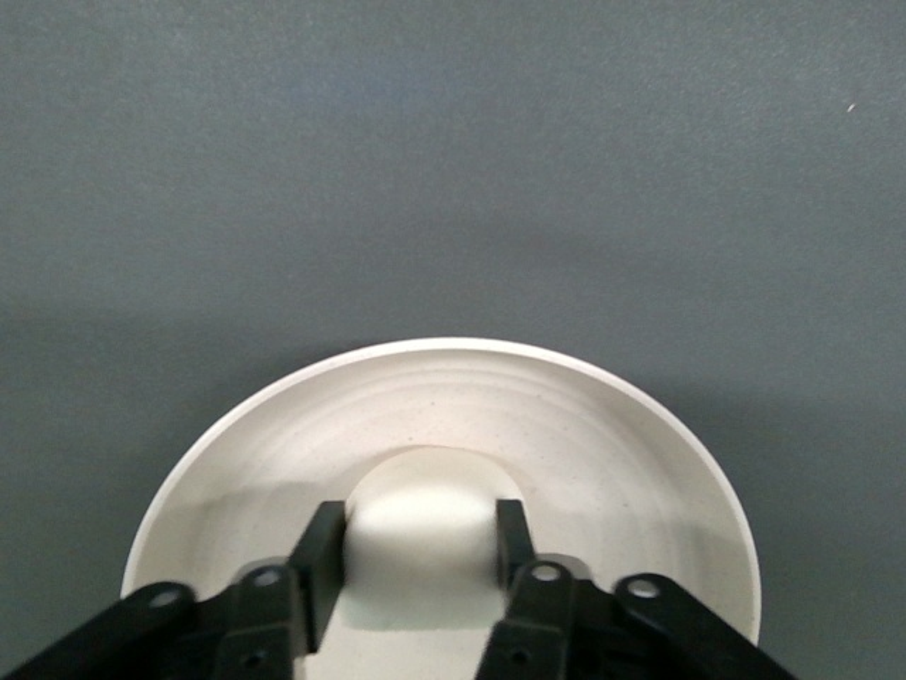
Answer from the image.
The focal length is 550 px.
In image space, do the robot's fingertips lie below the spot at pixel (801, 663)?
Nope.
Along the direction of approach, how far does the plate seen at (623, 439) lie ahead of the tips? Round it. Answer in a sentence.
Ignoring sideways offset, the plate seen at (623, 439) is ahead of the fingertips along the gripper's axis by 1cm.
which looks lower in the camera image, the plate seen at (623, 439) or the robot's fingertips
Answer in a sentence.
In the camera image, the robot's fingertips appear lower than the plate seen at (623, 439).
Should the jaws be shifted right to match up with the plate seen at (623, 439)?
Yep.
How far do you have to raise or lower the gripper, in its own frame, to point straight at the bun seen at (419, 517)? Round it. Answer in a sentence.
Relative to where the jaws point in the wrist view, the bun seen at (419, 517) is 2cm up.
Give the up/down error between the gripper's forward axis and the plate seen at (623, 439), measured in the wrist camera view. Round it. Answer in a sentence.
Relative to where the jaws point in the wrist view, the plate seen at (623, 439) is 3cm up.
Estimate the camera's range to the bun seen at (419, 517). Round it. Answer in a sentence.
From the lens, the bun seen at (419, 517) is about 15cm away.
